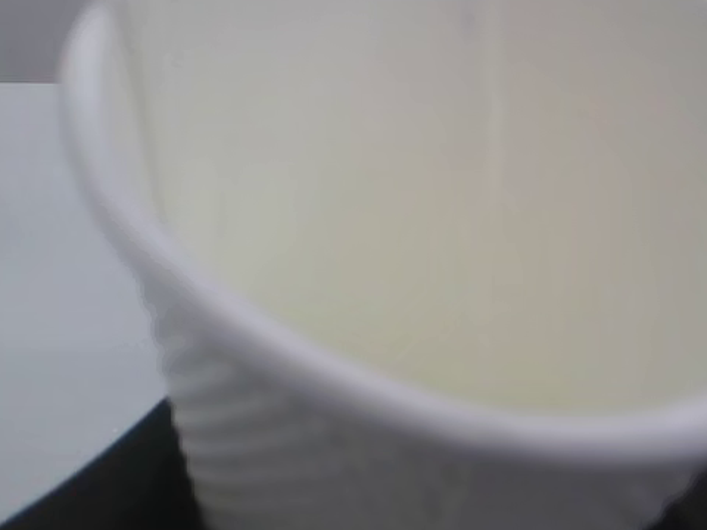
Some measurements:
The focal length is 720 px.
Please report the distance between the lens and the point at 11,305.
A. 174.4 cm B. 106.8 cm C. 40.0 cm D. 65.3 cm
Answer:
C
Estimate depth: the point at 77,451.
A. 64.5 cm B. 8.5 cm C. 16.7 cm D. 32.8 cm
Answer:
D
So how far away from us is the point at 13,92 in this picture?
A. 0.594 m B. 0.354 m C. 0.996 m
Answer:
A
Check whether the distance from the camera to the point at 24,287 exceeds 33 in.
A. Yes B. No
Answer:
B
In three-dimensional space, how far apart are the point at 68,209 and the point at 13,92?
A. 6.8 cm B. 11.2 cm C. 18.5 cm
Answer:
C
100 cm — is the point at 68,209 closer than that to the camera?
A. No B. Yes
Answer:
B
